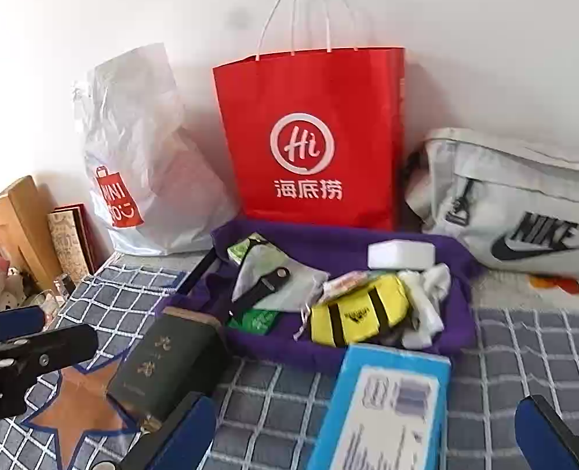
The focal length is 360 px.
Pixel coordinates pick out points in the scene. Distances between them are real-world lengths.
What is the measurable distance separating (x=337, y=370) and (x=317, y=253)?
0.205 metres

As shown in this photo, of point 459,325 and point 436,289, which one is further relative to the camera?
point 436,289

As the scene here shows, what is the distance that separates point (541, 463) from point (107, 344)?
49.5 centimetres

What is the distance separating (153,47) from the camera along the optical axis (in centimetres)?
41.1

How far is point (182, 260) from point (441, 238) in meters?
0.387

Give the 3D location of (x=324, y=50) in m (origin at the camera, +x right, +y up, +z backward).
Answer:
(0.038, 0.272, -0.473)

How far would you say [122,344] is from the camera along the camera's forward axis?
1.397 ft

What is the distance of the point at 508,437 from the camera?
230 millimetres

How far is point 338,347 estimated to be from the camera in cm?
33.3

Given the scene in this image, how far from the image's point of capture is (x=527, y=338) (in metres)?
0.316

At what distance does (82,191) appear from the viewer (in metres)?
0.821

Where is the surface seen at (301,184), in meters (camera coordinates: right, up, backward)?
(0.014, 0.068, -0.487)

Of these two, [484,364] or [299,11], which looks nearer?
[484,364]

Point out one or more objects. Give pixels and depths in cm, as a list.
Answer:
- blue box (381, 439): 21.4 cm
- purple towel (450, 318): 33.0 cm
- white sponge block (400, 253): 37.2 cm
- face mask (295, 288): 42.8 cm
- yellow pouch (358, 315): 36.1 cm

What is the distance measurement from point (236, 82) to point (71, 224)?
66.8 cm

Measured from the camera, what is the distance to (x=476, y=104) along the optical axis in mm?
452

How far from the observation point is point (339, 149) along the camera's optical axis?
0.440 metres

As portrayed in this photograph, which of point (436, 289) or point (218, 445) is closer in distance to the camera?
point (218, 445)
